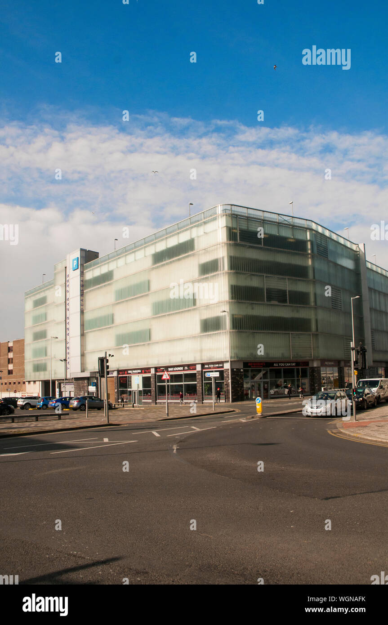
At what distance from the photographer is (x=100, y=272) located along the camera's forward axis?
7144cm

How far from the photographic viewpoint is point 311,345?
5628cm

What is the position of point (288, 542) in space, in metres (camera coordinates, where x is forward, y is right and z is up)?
(5.88, 1.16, -2.83)

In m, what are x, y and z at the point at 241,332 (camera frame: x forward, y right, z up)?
(50.34, 5.02, -2.06)

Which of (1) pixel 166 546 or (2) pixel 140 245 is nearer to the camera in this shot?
(1) pixel 166 546

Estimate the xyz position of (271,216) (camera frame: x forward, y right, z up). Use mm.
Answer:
(55062, 8913, 11012)

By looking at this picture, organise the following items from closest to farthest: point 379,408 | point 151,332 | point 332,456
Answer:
point 332,456, point 379,408, point 151,332

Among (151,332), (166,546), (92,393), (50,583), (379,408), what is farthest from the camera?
(92,393)

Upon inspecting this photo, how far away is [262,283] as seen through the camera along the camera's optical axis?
174 ft

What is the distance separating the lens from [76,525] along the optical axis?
6816 millimetres

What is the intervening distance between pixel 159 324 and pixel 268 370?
1476cm

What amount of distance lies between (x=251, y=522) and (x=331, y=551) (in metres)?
1.49

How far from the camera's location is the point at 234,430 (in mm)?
21812

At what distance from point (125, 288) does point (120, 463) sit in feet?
177

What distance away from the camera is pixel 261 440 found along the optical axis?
17.2 metres

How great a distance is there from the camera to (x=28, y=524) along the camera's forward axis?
6957 mm

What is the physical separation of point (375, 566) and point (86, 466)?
8505mm

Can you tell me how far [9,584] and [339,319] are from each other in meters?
61.3

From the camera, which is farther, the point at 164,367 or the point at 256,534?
the point at 164,367

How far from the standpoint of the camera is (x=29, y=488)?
9.59 m

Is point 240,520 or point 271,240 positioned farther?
point 271,240

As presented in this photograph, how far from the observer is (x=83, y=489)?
9.29 meters
